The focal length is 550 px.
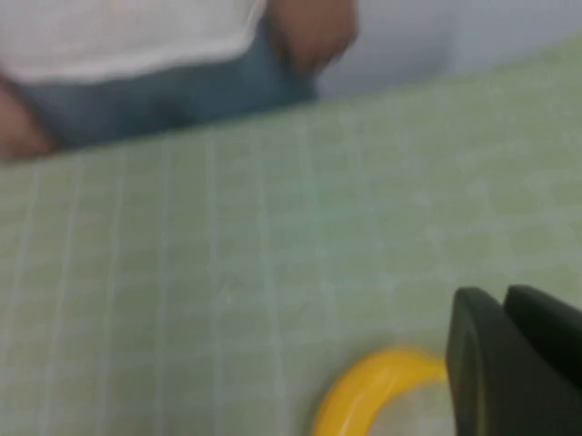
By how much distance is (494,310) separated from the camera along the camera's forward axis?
10.3 centimetres

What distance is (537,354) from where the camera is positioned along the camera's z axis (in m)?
0.09

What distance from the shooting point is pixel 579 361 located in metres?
0.09

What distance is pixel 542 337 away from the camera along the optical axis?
0.09 m

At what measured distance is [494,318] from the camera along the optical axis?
0.10 m

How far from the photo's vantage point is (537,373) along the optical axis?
3.15 inches

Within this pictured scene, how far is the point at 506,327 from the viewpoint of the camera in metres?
0.10

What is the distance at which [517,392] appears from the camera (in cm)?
7.5

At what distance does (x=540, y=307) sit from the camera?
0.10 meters
